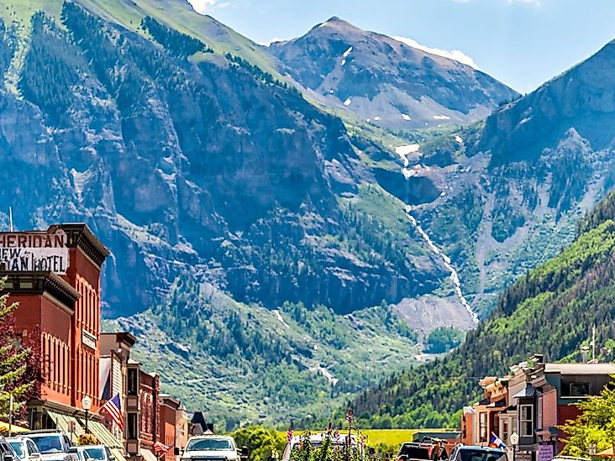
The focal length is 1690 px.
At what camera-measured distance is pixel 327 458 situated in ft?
65.6

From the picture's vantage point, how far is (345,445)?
66.6ft

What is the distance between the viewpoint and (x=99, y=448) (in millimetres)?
65643

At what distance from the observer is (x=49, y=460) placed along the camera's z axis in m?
53.5

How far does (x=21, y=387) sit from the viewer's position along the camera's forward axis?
77.9m

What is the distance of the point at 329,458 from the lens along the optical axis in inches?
789
